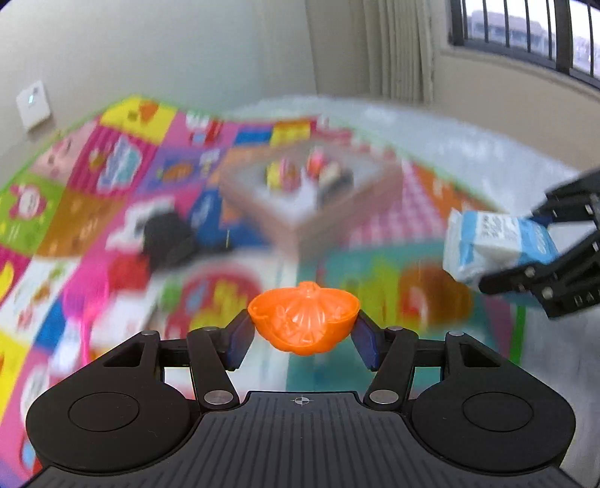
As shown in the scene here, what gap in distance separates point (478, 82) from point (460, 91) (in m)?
0.138

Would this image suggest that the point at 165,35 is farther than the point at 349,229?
Yes

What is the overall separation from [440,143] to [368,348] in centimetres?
64.2

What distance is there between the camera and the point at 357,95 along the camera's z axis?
5.551ft

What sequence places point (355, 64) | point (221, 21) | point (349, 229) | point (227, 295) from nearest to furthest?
point (227, 295) < point (349, 229) < point (221, 21) < point (355, 64)

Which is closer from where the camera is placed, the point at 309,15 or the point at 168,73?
the point at 168,73

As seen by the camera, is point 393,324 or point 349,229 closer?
point 393,324

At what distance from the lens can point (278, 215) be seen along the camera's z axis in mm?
292

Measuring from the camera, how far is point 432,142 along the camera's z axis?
0.590m

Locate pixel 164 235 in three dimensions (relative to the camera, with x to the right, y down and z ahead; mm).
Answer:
(-171, -11, 321)

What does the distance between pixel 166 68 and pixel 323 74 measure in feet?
3.008

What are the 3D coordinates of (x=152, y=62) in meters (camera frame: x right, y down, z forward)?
(-0.645, -0.794, 0.895)

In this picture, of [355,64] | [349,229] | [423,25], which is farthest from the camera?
[355,64]

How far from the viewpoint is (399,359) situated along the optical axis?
76mm

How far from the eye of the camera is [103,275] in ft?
1.167

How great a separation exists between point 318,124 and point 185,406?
0.756 metres

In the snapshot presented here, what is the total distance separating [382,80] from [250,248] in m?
1.729

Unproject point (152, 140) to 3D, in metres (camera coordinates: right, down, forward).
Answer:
(-0.401, -0.280, 0.639)

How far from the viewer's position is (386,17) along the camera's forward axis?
121.1 cm

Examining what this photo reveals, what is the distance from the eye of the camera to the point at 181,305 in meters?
0.300

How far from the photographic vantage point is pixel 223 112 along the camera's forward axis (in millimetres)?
1218

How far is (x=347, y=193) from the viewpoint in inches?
12.43

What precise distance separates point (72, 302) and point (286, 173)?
0.403 metres
